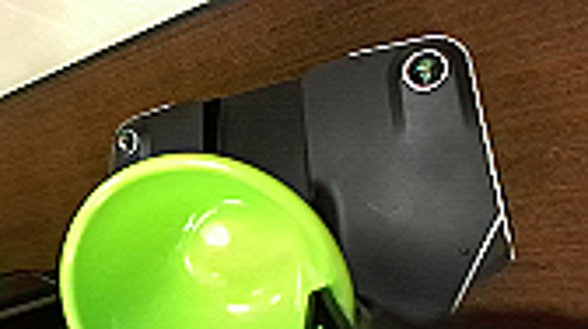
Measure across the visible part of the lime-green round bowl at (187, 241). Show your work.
Real span ~ 11.5 cm
Opposite edges: (68, 241), (330, 241)
Span in the image = 330 - 68 = 262 px
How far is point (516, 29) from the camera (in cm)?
47.5
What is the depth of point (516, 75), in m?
0.460
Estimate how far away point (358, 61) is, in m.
0.457
